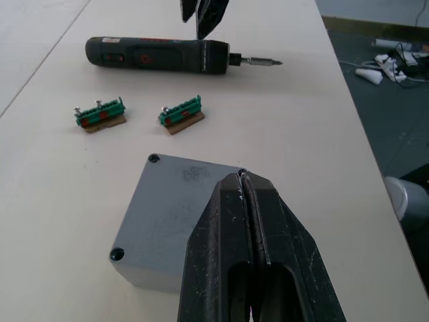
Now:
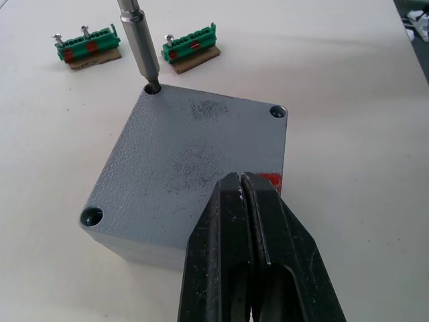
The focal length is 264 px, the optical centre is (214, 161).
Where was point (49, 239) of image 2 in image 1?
[74, 271]
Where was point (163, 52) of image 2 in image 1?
[159, 118]
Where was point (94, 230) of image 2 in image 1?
[119, 263]
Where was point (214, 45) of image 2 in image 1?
[200, 111]
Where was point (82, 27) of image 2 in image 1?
[97, 101]
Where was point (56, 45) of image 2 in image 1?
[75, 115]
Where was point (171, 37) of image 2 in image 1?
[166, 108]
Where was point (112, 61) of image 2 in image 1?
[119, 125]
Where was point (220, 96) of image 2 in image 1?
[202, 164]
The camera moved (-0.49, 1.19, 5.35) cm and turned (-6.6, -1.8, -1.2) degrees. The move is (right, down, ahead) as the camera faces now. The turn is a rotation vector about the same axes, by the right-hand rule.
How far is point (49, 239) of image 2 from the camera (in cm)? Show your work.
Match in image 1: (74, 271)
Lens distortion: small
Corrected for the turn = (74, 271) rotated by (6.6, 1.8, 1.2) degrees = (88, 233)
Shift in x = 88 - 49 = 39 px
Pixels from centre = 88 - 214 = -126 px
Depth = (focal length * move right - pixels from centre * move ahead) / shift = (264 * (-0.49) - (-126) * 5.35) / 39 = (-129.36 - (-674.1)) / 39 = 544.74 / 39 = 14.0 cm
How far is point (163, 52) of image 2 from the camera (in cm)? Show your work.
Match in image 1: (159, 118)
Lens distortion: small
Corrected for the turn = (159, 118) rotated by (6.6, 1.8, 1.2) degrees = (168, 85)
Shift in y = 85 - 52 = 33 px
Pixels from centre = 85 - 161 = -76 px
Depth = (focal length * move down - pixels from centre * move ahead) / shift = (264 * 1.19 - (-76) * 5.35) / 33 = (314.16 - (-406.6)) / 33 = 720.76 / 33 = 21.8 cm
